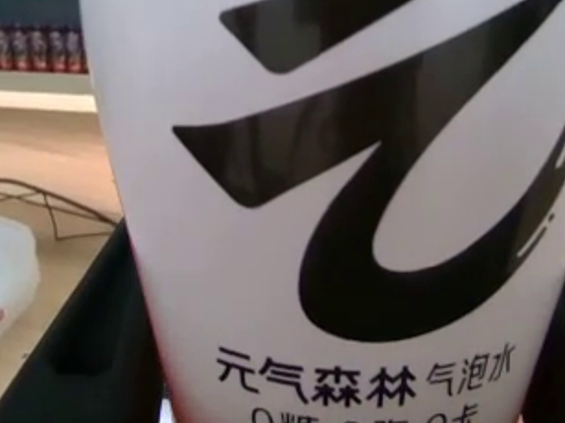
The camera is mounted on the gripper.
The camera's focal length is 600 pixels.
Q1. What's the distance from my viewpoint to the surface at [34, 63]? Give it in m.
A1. 2.253 m

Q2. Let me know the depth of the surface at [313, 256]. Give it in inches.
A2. 2.6 in

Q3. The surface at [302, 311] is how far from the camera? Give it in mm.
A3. 68 mm

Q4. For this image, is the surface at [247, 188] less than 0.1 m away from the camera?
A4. yes

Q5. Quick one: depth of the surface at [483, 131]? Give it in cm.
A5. 6.0 cm

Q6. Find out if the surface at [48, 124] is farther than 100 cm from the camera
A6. no

